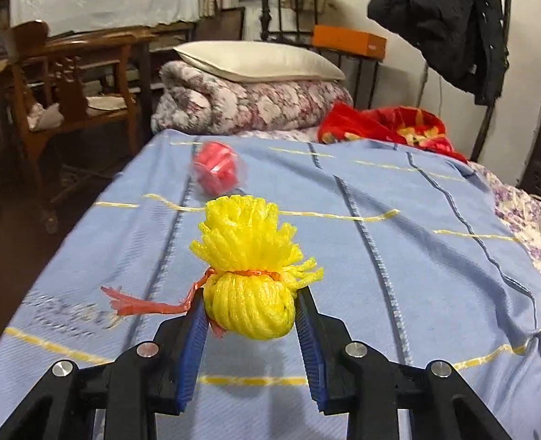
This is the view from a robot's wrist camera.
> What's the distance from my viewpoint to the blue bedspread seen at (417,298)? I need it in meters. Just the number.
0.189
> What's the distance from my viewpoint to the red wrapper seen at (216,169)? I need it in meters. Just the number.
0.251
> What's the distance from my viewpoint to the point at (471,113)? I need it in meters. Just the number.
1.064
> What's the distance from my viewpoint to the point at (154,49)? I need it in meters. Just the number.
2.395
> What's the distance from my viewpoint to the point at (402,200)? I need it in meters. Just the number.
0.303
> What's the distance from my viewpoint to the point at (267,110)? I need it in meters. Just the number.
0.949
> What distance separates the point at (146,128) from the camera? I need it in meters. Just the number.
1.390
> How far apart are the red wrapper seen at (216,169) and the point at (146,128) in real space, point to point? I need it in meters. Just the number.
1.366
